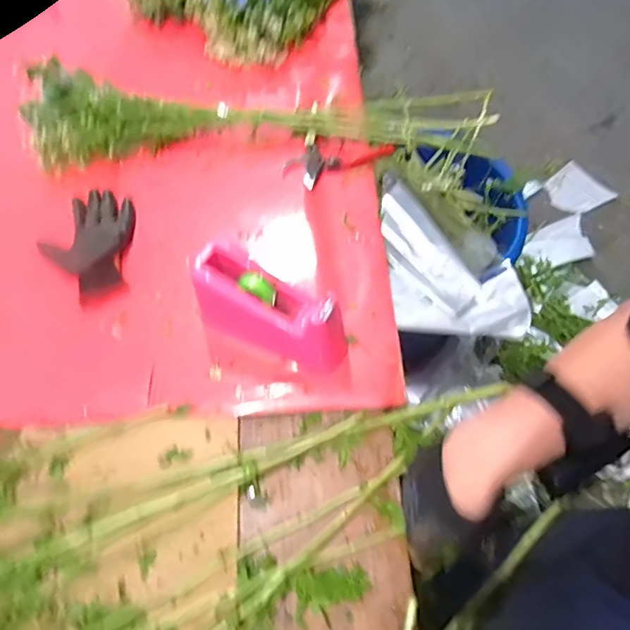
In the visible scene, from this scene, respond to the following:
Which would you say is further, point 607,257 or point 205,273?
point 607,257

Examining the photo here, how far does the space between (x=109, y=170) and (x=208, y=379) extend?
427 millimetres

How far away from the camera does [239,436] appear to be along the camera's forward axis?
1.870 feet

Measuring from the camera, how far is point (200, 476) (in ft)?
1.781

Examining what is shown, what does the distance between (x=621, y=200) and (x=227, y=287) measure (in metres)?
1.871

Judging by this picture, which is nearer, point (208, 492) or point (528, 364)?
point (208, 492)

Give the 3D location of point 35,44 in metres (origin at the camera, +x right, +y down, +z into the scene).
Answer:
(-0.585, -0.566, 0.976)

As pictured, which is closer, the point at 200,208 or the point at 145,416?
the point at 145,416

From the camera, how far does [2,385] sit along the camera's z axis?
612mm

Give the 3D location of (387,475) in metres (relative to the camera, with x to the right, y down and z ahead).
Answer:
(0.084, 0.186, 0.541)

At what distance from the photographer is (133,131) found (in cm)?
79.5

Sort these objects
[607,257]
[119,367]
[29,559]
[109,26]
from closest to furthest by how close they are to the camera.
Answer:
[29,559] < [119,367] < [109,26] < [607,257]

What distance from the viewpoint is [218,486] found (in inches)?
21.29

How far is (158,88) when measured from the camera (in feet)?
3.029

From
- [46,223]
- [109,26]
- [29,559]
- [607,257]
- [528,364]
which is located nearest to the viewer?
[29,559]

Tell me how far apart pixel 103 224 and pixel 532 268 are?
1447mm

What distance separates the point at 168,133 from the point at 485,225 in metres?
0.742

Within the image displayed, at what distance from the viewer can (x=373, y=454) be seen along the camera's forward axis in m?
0.568

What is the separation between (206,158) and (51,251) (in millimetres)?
292

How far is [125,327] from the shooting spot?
0.651 meters

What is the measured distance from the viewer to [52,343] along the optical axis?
0.644m

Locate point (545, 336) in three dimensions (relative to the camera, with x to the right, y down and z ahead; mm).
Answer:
(732, 68, 1478)

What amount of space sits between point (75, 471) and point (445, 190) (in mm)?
969
